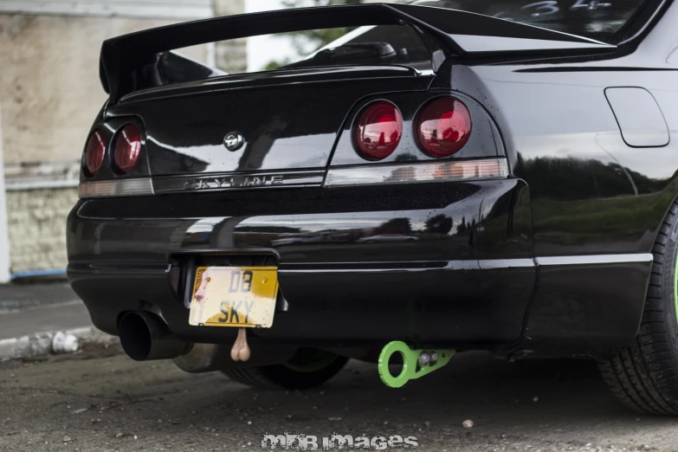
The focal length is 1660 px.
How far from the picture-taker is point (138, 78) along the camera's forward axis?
5.87 m

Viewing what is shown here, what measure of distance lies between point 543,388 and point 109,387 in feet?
6.22

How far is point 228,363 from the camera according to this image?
5671mm

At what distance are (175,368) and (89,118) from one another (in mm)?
6610

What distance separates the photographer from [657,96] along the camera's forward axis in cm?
513

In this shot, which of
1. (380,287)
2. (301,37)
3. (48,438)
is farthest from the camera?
(301,37)

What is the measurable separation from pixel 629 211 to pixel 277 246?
1.03m

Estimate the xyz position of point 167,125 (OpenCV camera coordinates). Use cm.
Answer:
(-55, -32, 538)

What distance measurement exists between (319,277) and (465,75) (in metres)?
0.69

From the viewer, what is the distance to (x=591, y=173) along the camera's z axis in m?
4.77

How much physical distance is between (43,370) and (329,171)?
11.7ft

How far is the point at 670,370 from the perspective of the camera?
4.99m

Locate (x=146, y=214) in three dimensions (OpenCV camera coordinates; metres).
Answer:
(-0.61, -0.04, 5.25)

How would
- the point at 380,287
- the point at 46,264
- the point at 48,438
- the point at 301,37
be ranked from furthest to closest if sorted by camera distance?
the point at 301,37 > the point at 46,264 > the point at 48,438 > the point at 380,287

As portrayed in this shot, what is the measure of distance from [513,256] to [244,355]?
3.23ft

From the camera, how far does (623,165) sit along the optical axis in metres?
4.86

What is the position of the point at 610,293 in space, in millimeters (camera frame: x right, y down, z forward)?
(771, 191, 4732)

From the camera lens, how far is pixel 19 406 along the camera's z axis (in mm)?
6501

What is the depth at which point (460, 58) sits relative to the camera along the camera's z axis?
4655 millimetres

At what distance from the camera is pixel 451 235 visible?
174 inches

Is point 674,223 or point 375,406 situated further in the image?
point 375,406

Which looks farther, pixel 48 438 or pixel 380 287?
pixel 48 438

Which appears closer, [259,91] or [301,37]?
[259,91]
